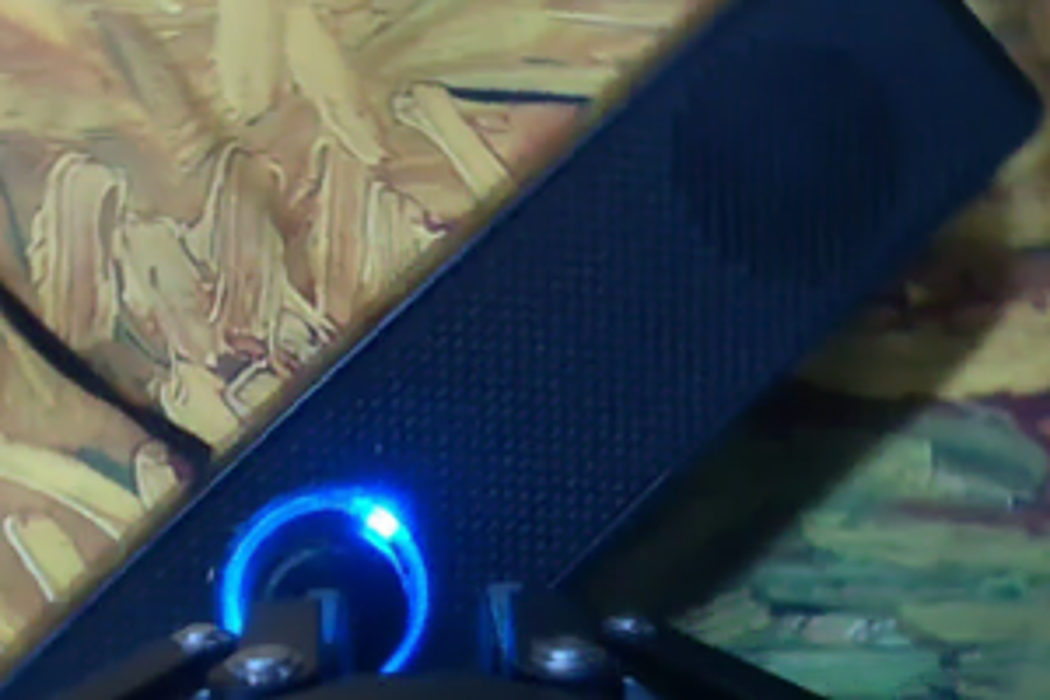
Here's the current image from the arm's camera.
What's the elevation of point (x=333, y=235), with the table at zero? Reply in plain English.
Point (x=333, y=235) is 0.0 cm above the table.

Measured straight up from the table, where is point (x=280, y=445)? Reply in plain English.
Point (x=280, y=445) is 5.5 cm above the table.

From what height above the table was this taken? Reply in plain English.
The camera is 32.8 cm above the table.

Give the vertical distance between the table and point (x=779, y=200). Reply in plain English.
Relative to the table, the height of point (x=779, y=200) is 5.4 cm.

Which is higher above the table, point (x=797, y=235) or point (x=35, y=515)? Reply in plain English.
Of point (x=797, y=235) and point (x=35, y=515), point (x=797, y=235) is higher.

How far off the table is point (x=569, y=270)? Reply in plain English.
Relative to the table, the height of point (x=569, y=270) is 5.4 cm.

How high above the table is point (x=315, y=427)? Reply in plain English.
Measured up from the table, point (x=315, y=427) is at 5.4 cm.

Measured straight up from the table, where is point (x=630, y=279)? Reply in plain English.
Relative to the table, the height of point (x=630, y=279) is 5.4 cm.

